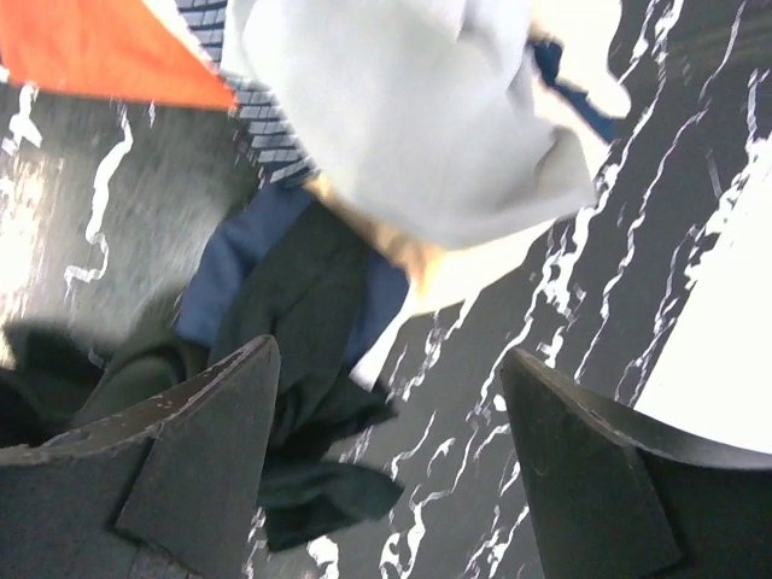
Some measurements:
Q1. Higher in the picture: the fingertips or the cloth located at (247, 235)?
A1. The cloth located at (247, 235)

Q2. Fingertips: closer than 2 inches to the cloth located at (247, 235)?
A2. Nope

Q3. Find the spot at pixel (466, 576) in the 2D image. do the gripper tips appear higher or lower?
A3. Higher

